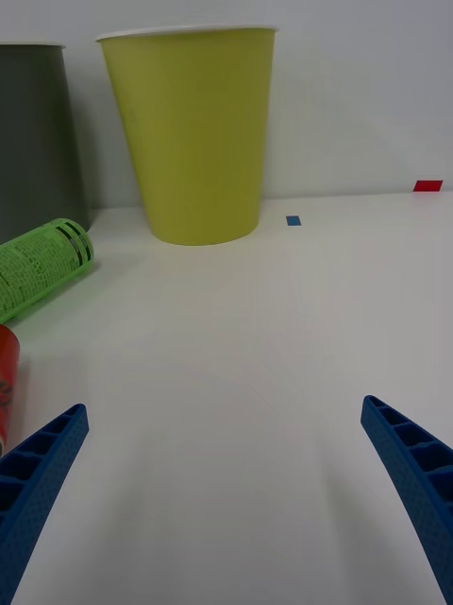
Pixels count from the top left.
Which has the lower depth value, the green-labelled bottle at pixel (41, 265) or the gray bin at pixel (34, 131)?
The green-labelled bottle.

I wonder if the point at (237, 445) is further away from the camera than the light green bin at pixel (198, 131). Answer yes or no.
No.

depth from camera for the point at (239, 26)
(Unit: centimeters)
Roughly 35.0 cm.

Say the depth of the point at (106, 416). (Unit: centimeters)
Roughly 25.4 cm.

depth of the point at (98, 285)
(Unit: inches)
Roughly 16.1 in.

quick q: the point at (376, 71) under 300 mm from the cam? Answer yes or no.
No.

